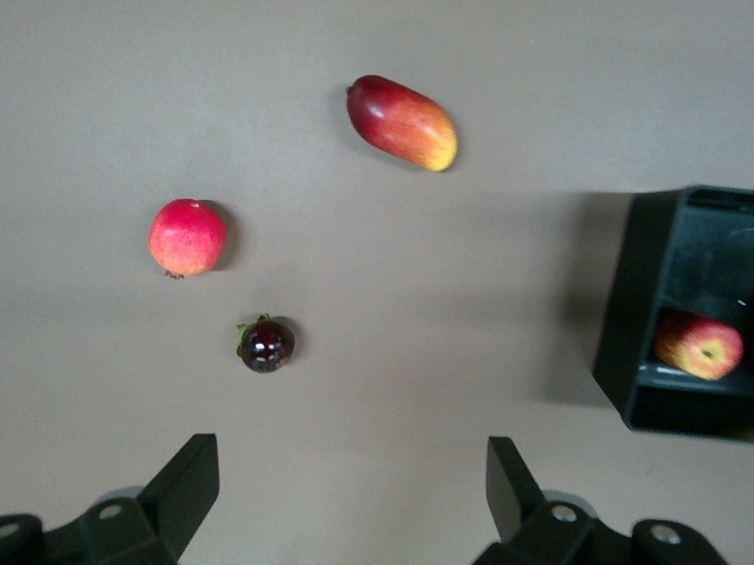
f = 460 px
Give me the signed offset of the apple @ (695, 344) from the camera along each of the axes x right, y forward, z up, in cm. [32.5, 46.7, -5.9]
